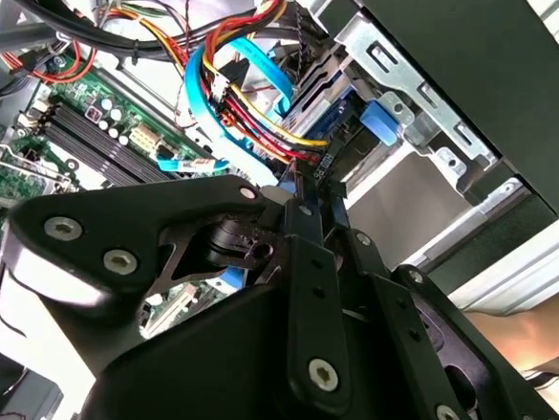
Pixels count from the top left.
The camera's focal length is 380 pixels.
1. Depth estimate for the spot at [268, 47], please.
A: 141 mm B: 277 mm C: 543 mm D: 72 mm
B
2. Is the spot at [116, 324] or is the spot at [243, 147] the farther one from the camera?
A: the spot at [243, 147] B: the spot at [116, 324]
A
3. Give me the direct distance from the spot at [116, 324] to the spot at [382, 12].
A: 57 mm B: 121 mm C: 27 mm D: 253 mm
B
